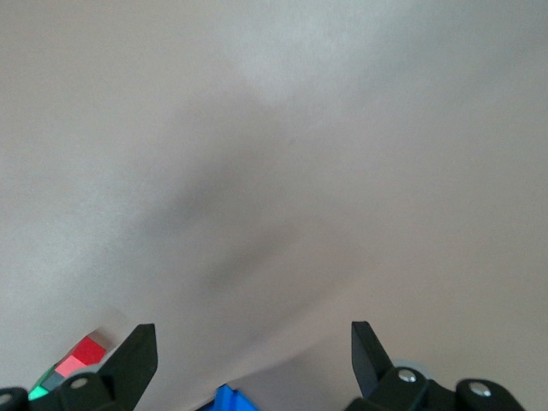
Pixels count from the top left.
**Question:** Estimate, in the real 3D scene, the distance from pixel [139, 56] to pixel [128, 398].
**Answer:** About 317 millimeters apart.

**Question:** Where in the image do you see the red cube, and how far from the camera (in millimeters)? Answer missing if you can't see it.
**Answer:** [86, 351], 426 millimeters

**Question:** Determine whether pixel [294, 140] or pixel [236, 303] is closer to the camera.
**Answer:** Pixel [294, 140] sits closer.

